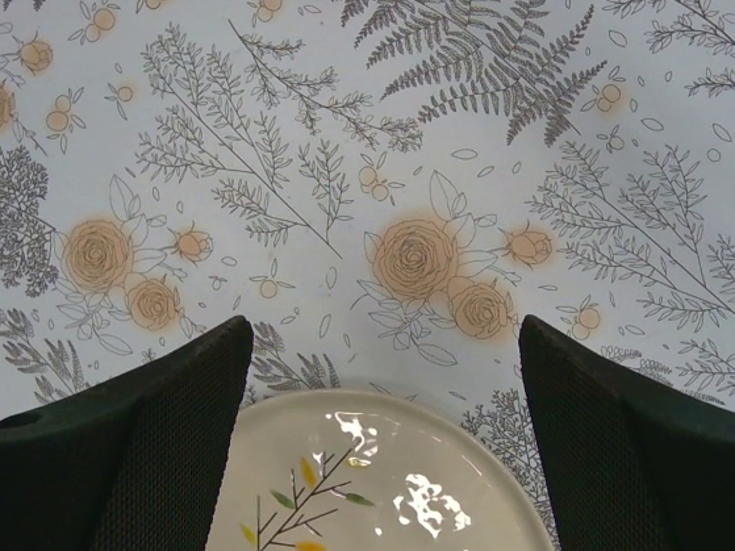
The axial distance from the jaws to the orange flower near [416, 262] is 8cm.
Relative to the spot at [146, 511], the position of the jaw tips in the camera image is higher.
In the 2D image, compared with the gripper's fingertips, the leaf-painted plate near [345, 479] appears lower.
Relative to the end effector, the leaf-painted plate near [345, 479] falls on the left.
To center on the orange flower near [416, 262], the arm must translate right.
